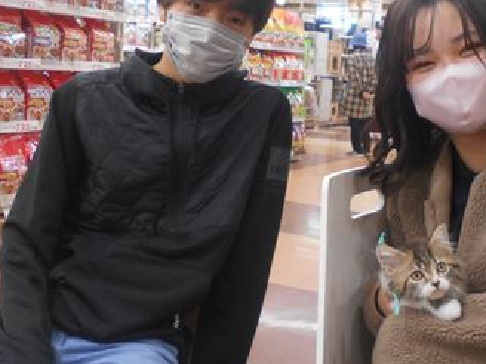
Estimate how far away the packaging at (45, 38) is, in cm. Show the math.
Opposite edges: (40, 12), (47, 59)
True span: about 33.3 cm
Apparent span = sqrt((47 - 40)^2 + (59 - 12)^2) = 48 px
Focal length: about 670 px
Distance from the camera = focal length * true span / apparent span = 670 * 33.3 / 48 = 464.8 cm
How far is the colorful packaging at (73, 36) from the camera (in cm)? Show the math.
Opposite edges: (71, 17), (75, 61)
True span: about 32.3 cm
Apparent span = sqrt((75 - 71)^2 + (61 - 17)^2) = 44 px
Distance from the camera = focal length * true span / apparent span = 670 * 32.3 / 44 = 491.8 cm
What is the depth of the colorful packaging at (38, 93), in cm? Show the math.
Opposite edges: (35, 71), (41, 121)
True span: about 34.3 cm
Apparent span = sqrt((41 - 35)^2 + (121 - 71)^2) = 50 px
Distance from the camera = focal length * true span / apparent span = 670 * 34.3 / 50 = 459.6 cm
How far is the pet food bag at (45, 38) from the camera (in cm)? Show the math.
Opposite edges: (42, 13), (42, 59)
True span: about 32.4 cm
Apparent span = 59 - 13 = 46 px
Distance from the camera = focal length * true span / apparent span = 670 * 32.4 / 46 = 471.9 cm
